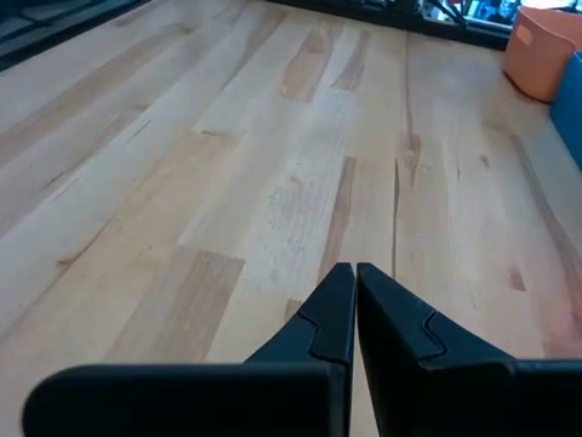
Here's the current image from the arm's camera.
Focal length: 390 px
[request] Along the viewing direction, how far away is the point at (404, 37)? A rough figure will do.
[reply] I'd estimate 60 cm.
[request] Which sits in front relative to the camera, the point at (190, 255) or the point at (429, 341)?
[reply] Looks like the point at (429, 341).
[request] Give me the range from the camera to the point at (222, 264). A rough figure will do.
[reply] Roughly 23 cm.
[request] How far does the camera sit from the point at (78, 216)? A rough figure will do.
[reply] Approximately 25 cm.
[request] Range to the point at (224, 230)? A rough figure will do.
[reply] The point at (224, 230) sits about 25 cm away.
